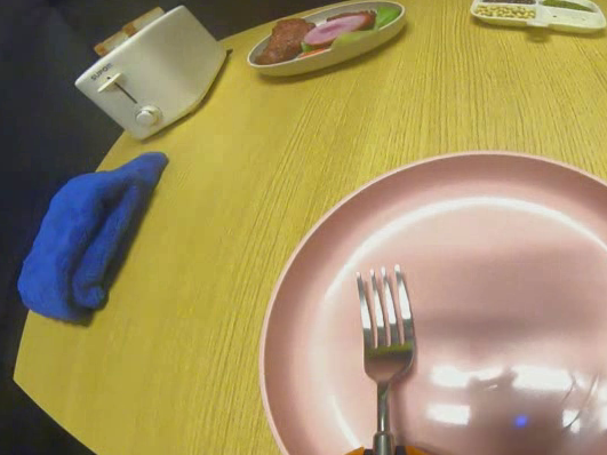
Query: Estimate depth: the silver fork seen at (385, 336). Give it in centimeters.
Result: The silver fork seen at (385, 336) appears at a camera distance of 16.0 centimetres.
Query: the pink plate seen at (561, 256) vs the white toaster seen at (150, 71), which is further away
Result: Comparing how far the pink plate seen at (561, 256) and the white toaster seen at (150, 71) are from the camera, the farther is the white toaster.
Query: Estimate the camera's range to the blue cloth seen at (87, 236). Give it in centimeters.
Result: The distance between the lens and the blue cloth seen at (87, 236) is 32.0 centimetres.
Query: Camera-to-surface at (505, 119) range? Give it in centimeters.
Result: Along the camera's viewing axis, the surface at (505, 119) is 23.0 centimetres out.
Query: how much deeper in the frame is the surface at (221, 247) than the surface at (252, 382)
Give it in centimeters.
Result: With the surface at (252, 382) set to zero depth, the surface at (221, 247) sits at 8.3 centimetres.
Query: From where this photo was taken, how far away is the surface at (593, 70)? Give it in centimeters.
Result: In this image, the depth of the surface at (593, 70) is roughly 22.9 centimetres.
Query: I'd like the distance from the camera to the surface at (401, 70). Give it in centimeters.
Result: From the lens, the surface at (401, 70) is about 32.4 centimetres away.
